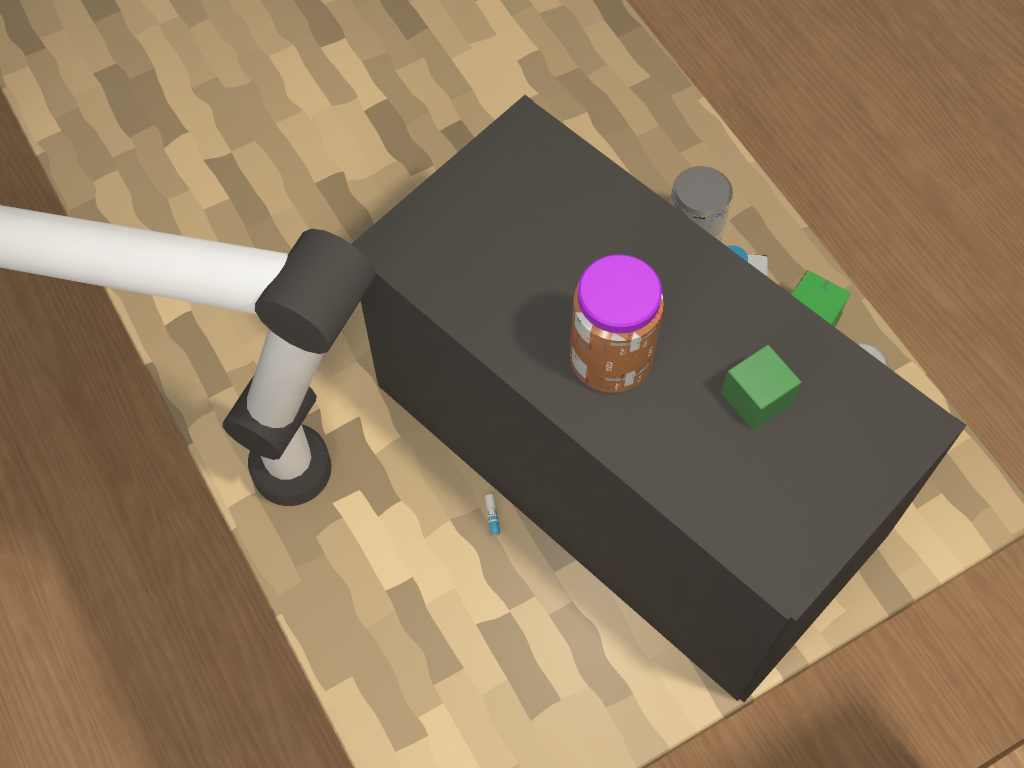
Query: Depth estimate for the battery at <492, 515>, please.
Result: around 1.44 meters
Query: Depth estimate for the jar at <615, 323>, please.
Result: around 1.09 meters
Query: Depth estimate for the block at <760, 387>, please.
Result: around 1.15 meters
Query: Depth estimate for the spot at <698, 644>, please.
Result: around 1.32 meters
